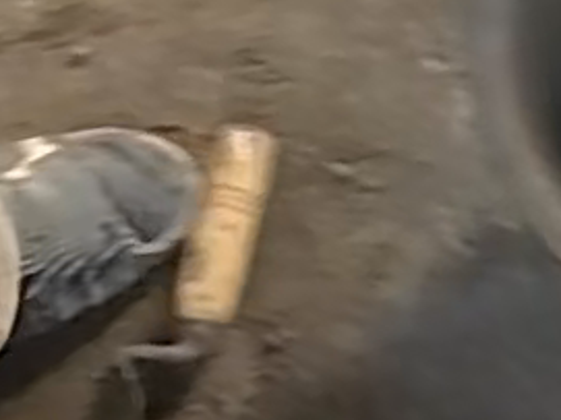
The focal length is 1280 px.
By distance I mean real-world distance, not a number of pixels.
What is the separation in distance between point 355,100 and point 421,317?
0.161 m

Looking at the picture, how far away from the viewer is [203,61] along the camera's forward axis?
851 millimetres

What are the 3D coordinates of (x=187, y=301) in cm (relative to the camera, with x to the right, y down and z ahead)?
(-5.1, 5.0, 71.8)

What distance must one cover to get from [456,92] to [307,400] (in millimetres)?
223

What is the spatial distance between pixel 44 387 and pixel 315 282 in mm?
165

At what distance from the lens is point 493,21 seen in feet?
1.772

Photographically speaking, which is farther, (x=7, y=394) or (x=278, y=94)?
(x=278, y=94)

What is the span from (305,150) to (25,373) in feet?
0.698

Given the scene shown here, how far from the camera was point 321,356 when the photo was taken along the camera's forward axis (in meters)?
0.725

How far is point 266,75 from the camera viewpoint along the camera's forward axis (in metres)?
0.839

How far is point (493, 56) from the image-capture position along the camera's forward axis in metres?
0.539

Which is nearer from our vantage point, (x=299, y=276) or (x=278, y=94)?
(x=299, y=276)

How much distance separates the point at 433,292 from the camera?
740 millimetres

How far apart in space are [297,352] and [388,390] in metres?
0.057

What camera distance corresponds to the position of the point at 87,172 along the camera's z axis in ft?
2.501

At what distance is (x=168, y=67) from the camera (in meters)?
0.853

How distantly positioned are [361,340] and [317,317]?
29mm

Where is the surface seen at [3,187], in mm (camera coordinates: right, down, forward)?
(-155, -13, 743)

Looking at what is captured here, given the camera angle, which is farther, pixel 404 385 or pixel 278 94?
pixel 278 94

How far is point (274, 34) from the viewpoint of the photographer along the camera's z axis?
85.1 cm

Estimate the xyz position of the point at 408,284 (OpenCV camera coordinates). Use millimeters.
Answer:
(75, 44, 745)
